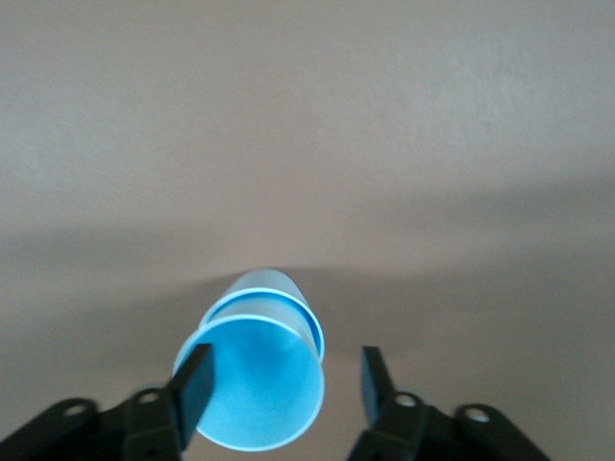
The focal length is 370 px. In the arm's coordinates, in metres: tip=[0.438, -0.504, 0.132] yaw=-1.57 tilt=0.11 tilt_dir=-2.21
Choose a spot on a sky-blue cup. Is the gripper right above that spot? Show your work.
Sky-blue cup: at (263, 331)
Where the gripper would land: (283, 286)
Offset right in the image ≈ -0.015 m
Offset up in the image ≈ -0.022 m
Image right, in the arm's axes = (cos(yaw), sin(yaw)) = (cos(-1.57), sin(-1.57)) = (0.001, -1.000)
Image up, in the arm's axes = (-sin(yaw), cos(yaw)) = (1.000, 0.001)
Move = offset right × image right + offset up × image up = -0.015 × (0.001, -1.000) + (-0.022) × (1.000, 0.001) = (-0.022, 0.015) m
Goal = tip + move = (0.438, -0.504) + (-0.022, 0.015) = (0.416, -0.489) m
Length of the move = √((-0.022)² + 0.015²) = 0.027 m
Lined up (within 0.02 m)? 0.027 ≥ 0.02, so no
